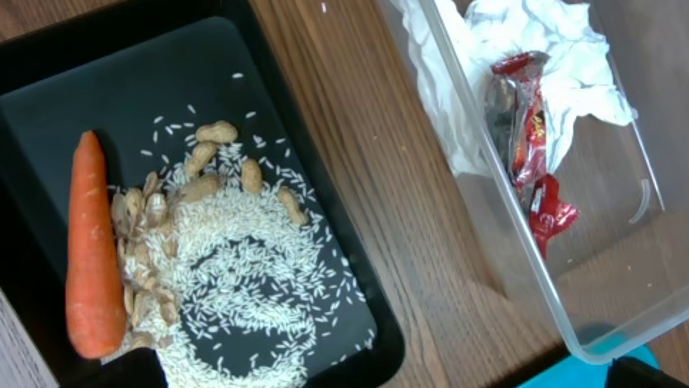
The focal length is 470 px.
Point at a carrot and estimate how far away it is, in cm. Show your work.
Location: (96, 317)
Endpoints: (95, 138), (95, 357)
Size in the image = 357 - 138 = 219 px
Actual size ≈ 13.1 cm
Distance = focal length × actual size / size in the image = 470 × 13.1 / 219 = 28.1 cm
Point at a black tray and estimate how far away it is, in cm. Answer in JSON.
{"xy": [2, 182], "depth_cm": 27.4}
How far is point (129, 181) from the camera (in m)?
0.291
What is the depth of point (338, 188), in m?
0.325
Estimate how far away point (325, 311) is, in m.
0.325
